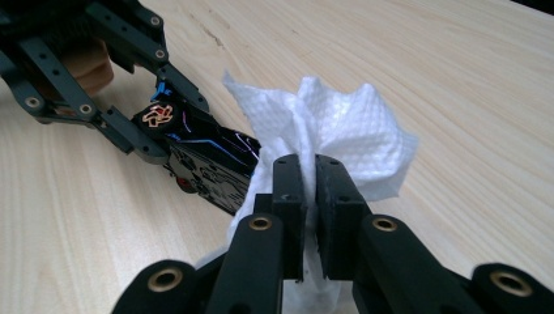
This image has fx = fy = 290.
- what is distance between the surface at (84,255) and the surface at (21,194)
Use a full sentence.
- The 3D distance between the surface at (84,255) and the surface at (21,194) comes to 0.079 meters.
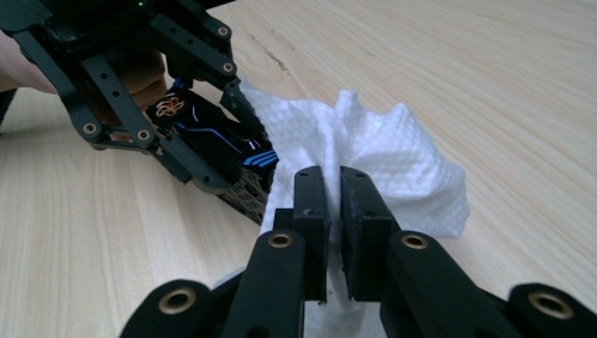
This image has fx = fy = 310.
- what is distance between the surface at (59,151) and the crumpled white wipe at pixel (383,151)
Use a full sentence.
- The 3D distance between the surface at (59,151) and the crumpled white wipe at pixel (383,151) comes to 0.273 meters.
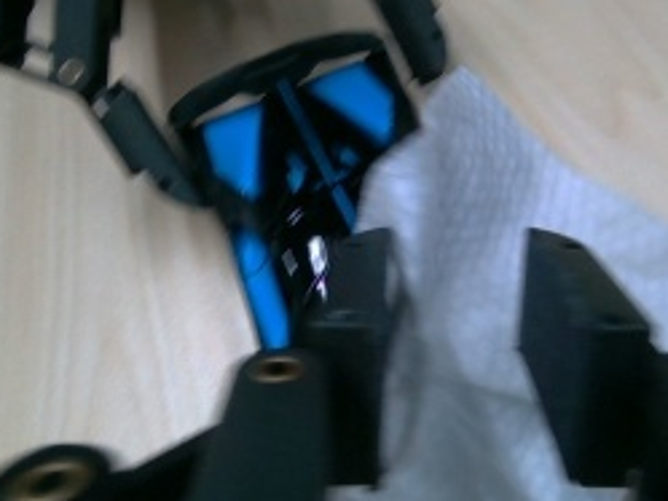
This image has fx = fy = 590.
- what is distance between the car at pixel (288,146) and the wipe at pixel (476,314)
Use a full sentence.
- The 3D distance between the car at pixel (288,146) and the wipe at pixel (476,314) comes to 0.069 meters.
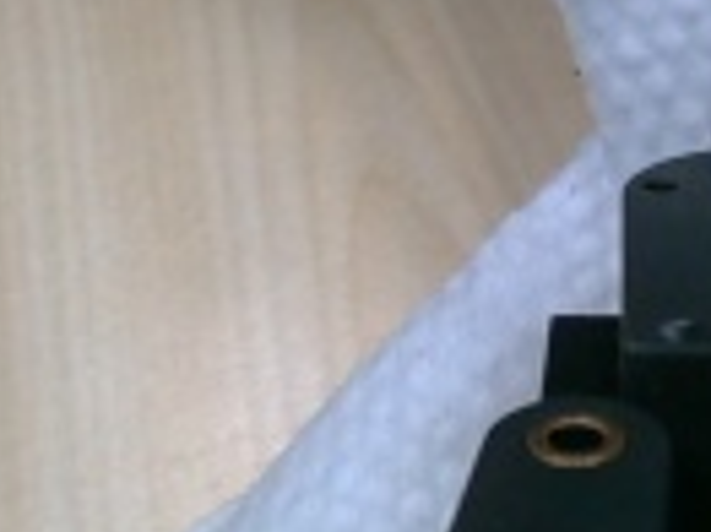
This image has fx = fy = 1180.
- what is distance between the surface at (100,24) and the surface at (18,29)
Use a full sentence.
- The 3D distance between the surface at (100,24) and the surface at (18,29) comes to 0.012 meters.
